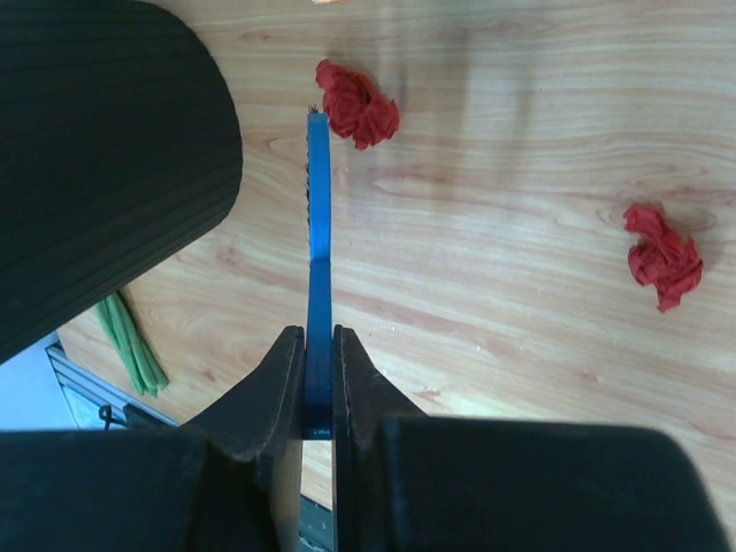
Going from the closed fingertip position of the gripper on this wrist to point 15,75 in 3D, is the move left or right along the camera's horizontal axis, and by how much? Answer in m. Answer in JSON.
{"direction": "left", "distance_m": 0.146}

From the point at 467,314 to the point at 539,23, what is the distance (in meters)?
0.164

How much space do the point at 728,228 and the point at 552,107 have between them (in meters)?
0.091

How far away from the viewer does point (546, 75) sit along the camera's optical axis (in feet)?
0.772

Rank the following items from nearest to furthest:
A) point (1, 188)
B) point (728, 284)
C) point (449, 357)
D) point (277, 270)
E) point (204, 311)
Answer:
point (1, 188) → point (728, 284) → point (449, 357) → point (277, 270) → point (204, 311)

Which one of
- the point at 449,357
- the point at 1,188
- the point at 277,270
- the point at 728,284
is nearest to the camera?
the point at 1,188

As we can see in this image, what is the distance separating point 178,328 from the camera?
0.506 meters

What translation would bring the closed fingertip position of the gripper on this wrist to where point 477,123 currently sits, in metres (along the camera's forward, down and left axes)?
(0.112, -0.096, -0.077)

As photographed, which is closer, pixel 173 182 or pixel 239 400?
pixel 239 400

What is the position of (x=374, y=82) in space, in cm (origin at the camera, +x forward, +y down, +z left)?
(27.8, -10.9, -0.3)

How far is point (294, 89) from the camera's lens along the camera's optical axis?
1.003 ft

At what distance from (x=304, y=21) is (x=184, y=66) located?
8.3 centimetres

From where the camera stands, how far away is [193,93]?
0.303m

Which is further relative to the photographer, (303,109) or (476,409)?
(476,409)

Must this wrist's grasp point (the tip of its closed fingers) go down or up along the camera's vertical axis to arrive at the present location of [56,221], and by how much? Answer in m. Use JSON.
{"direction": "up", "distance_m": 0.045}

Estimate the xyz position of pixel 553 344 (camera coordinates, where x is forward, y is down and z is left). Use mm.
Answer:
(296, 39, -106)

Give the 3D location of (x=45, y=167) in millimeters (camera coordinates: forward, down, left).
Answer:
(222, -53, 156)

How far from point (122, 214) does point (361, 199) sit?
145 mm

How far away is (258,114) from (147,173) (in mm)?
90

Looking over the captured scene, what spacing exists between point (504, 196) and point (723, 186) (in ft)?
0.300

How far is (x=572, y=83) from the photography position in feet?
0.761

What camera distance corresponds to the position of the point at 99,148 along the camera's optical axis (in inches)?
9.73

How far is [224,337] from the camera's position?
469mm

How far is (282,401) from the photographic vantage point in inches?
3.36

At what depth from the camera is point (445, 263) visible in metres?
0.308

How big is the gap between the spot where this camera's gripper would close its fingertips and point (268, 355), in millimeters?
36

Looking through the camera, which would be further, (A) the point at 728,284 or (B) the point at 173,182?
(B) the point at 173,182
